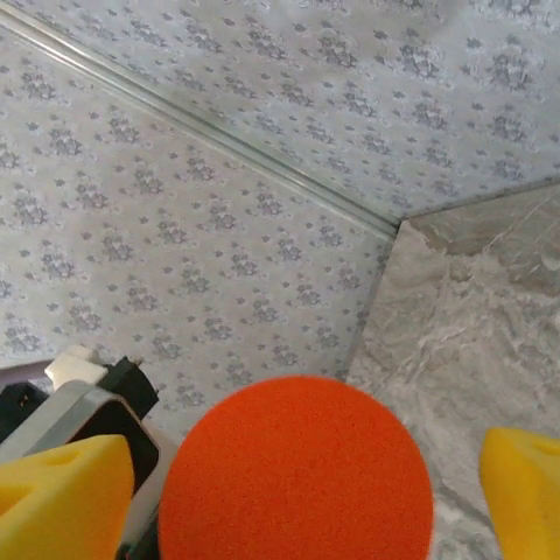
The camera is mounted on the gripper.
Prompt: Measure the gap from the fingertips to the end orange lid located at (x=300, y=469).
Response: ~0.2 in

